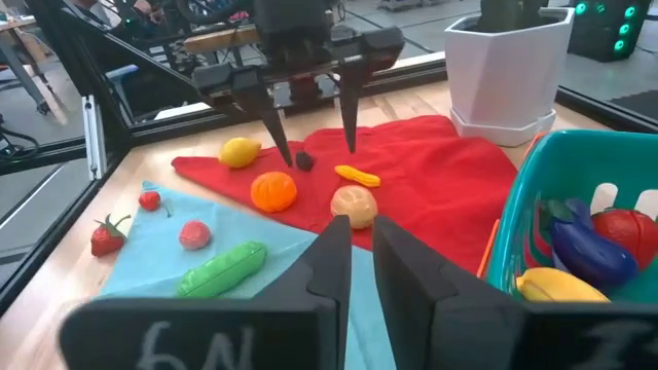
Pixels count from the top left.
- Which has the lower depth value, the small carrot or the purple eggplant?
- the purple eggplant
- Jaw opening for the lemon? (in millimetres)
- 56 millimetres
- which one is more distant the lemon or the yellow banana
- the lemon
